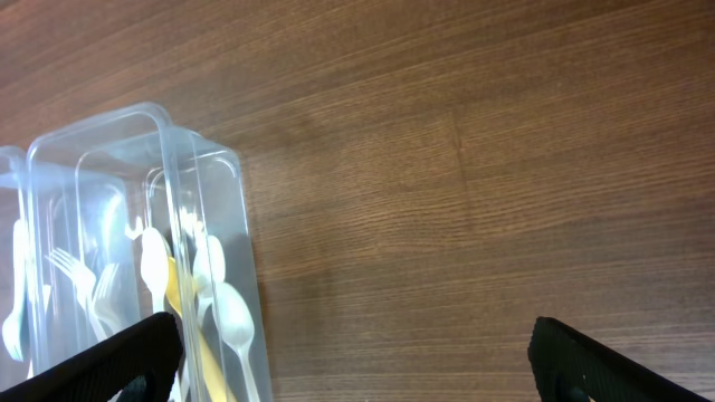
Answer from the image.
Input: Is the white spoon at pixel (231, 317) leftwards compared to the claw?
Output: yes
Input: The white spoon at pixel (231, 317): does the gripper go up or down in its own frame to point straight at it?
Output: down
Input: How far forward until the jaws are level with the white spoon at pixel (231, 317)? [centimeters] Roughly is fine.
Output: 16 centimeters
